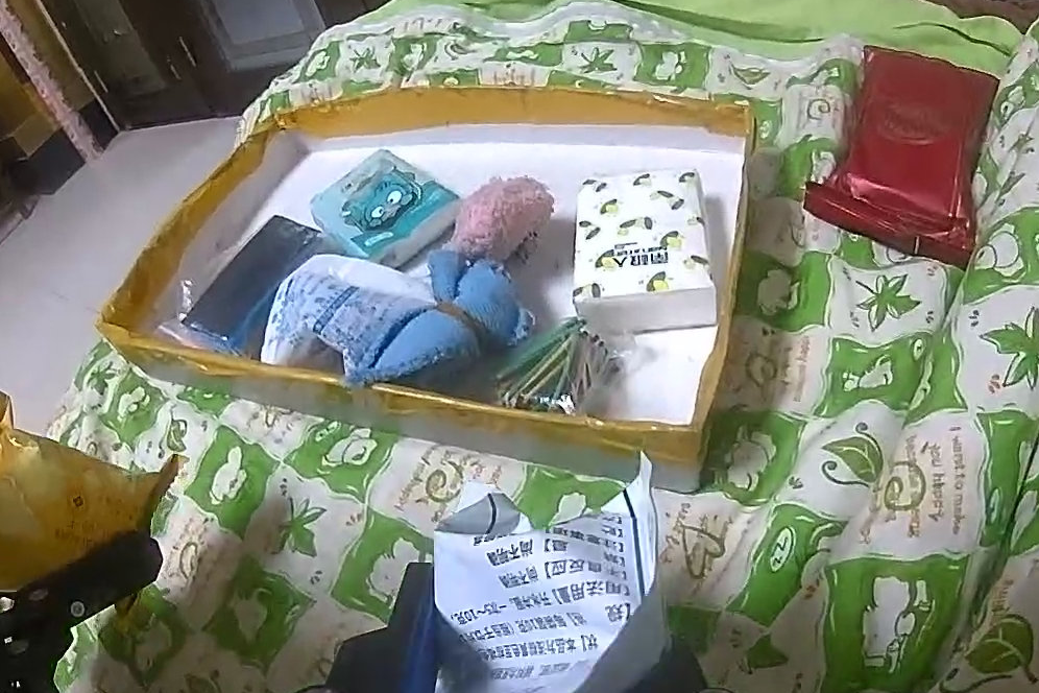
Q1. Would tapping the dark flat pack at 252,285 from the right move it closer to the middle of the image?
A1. no

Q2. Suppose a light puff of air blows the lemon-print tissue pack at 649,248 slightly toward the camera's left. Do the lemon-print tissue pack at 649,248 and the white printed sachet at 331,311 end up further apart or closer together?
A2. closer together

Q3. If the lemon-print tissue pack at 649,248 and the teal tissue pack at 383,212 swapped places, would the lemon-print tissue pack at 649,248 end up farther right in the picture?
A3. no

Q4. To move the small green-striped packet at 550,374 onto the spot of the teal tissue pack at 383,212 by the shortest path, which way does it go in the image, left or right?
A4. left

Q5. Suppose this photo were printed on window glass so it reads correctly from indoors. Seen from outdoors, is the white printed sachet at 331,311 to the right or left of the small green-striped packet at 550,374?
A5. right

